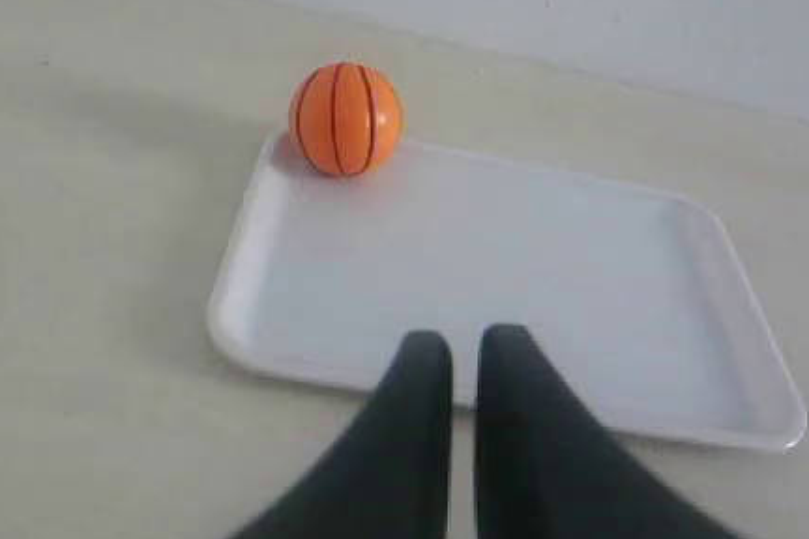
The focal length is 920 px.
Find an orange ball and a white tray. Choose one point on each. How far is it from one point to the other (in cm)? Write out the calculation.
Orange ball: pixel (347, 118), depth ≈ 47.1 cm
White tray: pixel (506, 277), depth ≈ 45.4 cm
Gap in the image plane ≈ 11.4 cm
Depth gap = 47.1 − 45.4 = 1.7 cm
Distance = √(gap in the image plane² + depth gap²) = √(11.4² + 1.7²) = 11.5 cm
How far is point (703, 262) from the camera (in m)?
0.506
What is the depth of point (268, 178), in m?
0.476
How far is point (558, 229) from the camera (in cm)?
50.1
